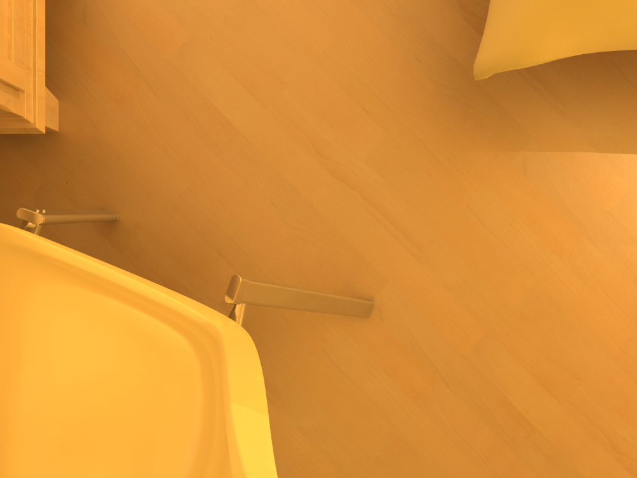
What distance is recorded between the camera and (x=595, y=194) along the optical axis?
3.54 feet

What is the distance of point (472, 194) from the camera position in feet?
3.54

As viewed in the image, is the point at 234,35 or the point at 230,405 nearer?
the point at 230,405

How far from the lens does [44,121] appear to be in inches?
38.4

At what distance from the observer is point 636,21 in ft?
2.29

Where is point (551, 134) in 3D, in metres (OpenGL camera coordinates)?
(0.44, 0.20, -1.08)

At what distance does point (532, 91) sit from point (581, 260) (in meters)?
0.34

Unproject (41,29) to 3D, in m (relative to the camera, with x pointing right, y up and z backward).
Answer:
(-0.48, 0.36, -0.97)

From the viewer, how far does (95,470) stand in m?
0.66

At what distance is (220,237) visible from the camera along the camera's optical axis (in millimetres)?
1078

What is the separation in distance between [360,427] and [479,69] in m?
0.68

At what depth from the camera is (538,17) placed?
2.29 feet

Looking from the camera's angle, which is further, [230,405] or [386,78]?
[386,78]

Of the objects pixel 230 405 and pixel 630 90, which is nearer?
pixel 230 405

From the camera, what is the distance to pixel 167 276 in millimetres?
1077

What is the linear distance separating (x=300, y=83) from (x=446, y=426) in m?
0.71

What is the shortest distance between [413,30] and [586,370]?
729mm

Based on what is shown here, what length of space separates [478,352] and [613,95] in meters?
0.55

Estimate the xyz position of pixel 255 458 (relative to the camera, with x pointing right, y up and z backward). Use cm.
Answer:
(-4, -15, -38)

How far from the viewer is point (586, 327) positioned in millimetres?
1079

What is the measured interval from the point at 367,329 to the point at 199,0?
2.31 feet
